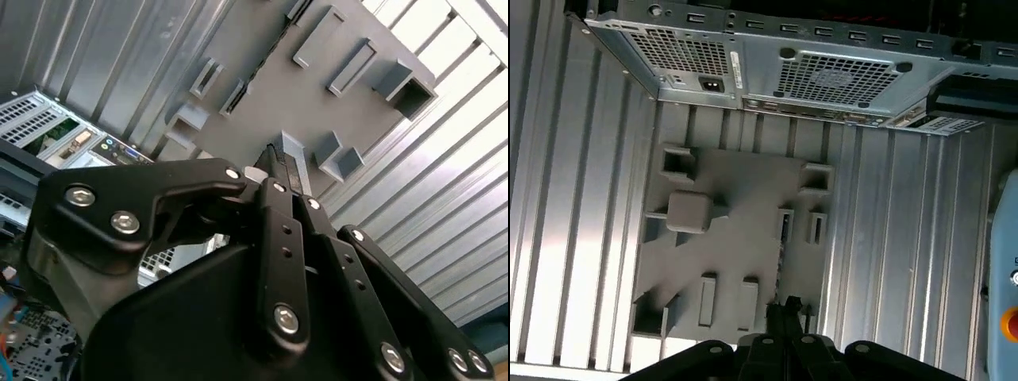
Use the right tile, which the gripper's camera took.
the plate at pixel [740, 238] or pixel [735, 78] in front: pixel [735, 78]
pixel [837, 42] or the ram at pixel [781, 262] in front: pixel [837, 42]
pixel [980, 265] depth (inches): 14.5
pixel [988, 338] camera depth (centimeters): 33.8
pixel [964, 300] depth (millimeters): 368
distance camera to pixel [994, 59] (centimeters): 20.1
